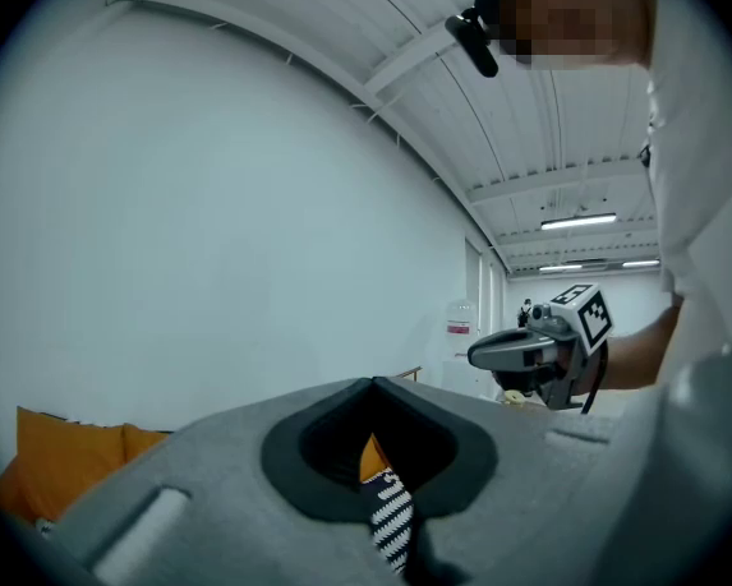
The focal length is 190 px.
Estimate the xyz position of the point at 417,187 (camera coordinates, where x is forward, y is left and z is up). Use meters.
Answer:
(1.709, -0.499, 1.049)

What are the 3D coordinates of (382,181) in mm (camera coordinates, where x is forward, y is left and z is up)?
(1362, -124, 866)

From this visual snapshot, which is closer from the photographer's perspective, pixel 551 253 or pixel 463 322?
pixel 463 322

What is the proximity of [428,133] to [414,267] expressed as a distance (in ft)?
4.501

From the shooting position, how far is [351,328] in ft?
3.687

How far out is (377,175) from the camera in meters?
1.324

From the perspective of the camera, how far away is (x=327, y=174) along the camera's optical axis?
1.031 metres

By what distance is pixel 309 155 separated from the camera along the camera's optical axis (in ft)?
3.095

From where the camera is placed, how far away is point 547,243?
3.275 metres

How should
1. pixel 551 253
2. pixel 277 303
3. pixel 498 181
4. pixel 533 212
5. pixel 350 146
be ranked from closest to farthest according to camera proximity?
pixel 277 303
pixel 350 146
pixel 498 181
pixel 533 212
pixel 551 253

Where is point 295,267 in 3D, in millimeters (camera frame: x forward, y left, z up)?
(912, 345, 124)

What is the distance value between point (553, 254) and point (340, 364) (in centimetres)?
588.8

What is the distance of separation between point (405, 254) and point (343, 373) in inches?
39.49

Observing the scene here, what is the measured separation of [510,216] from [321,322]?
3518 mm

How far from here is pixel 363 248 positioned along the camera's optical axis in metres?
1.212

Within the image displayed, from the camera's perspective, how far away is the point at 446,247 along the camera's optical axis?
80.91 inches

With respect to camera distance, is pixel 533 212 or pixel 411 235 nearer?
pixel 411 235

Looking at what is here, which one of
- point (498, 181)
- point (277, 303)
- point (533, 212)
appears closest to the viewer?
point (277, 303)

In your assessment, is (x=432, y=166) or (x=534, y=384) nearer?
(x=534, y=384)

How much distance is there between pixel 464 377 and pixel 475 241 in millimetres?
2623

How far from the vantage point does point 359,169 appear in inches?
47.35

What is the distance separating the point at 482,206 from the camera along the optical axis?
8.377 ft

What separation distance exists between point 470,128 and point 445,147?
0.346 m
